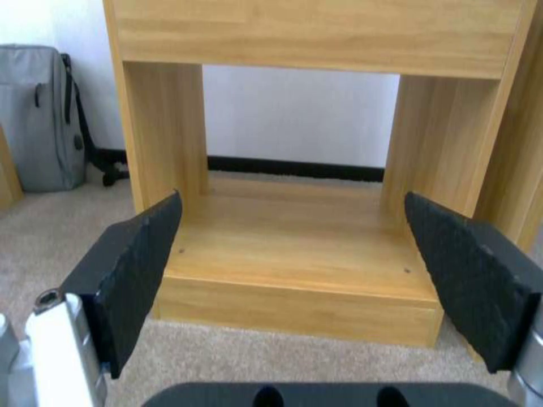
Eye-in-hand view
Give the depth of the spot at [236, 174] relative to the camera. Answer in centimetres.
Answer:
Approximately 112 centimetres.
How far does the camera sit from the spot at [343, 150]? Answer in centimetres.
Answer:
I'd say 110 centimetres.
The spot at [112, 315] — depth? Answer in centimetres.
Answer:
Looks like 7 centimetres.
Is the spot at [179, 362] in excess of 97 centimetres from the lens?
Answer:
No.
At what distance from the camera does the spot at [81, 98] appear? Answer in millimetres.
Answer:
It's 1096 millimetres away.
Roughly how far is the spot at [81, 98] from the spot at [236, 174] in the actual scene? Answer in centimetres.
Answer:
66 centimetres or so.
